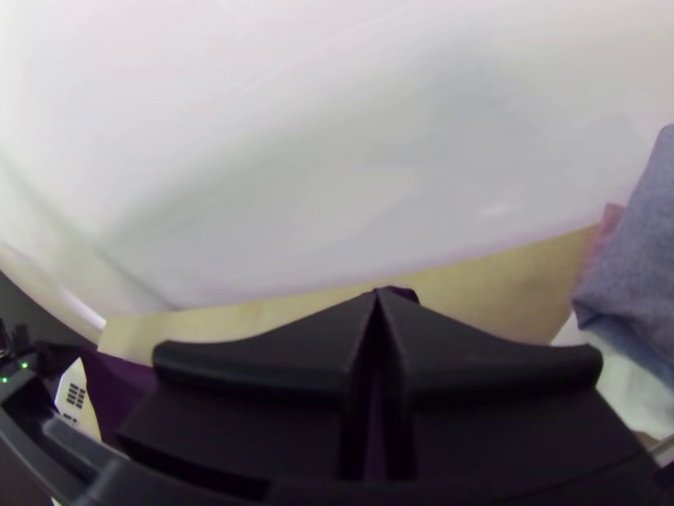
I want to know how far the surface at [424, 285] is from the camera. Round it.
Answer:
28 centimeters
How far is the surface at [219, 317] from me, looking through this camera? Round it.
Answer:
41 centimeters
Say which is nearer to the lens: the surface at [171, 236] or the surface at [494, 322].
Answer:
the surface at [494, 322]
